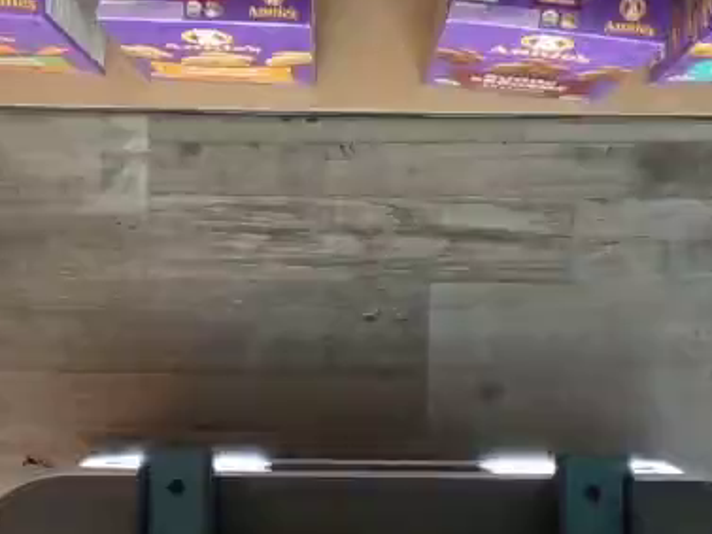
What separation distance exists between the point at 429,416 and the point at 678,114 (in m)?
0.325

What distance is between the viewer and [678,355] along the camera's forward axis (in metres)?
0.996

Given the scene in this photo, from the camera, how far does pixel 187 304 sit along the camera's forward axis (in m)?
0.991

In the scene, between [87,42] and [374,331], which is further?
[374,331]

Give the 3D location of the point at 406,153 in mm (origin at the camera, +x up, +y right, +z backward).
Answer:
(98, 44, -996)

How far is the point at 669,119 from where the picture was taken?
996 millimetres

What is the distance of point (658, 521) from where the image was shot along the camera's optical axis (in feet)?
2.126

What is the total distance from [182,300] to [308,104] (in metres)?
0.209

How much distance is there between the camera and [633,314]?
3.266 ft

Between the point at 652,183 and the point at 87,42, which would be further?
the point at 652,183

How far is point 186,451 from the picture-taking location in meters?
0.637

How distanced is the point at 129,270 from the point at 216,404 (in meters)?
0.140

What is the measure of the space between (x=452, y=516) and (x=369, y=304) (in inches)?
14.07

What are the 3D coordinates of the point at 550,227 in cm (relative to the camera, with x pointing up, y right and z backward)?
(3.4, 16.8, -99.6)

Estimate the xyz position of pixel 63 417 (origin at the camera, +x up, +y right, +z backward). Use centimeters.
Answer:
(-13.3, -25.7, -98.7)

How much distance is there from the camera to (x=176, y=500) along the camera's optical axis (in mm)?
630

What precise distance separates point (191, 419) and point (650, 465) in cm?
43.6

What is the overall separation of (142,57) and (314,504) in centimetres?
36.8

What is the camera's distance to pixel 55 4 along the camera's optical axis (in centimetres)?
74.9

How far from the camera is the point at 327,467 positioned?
69.5 centimetres

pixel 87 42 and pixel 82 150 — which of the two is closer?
pixel 87 42
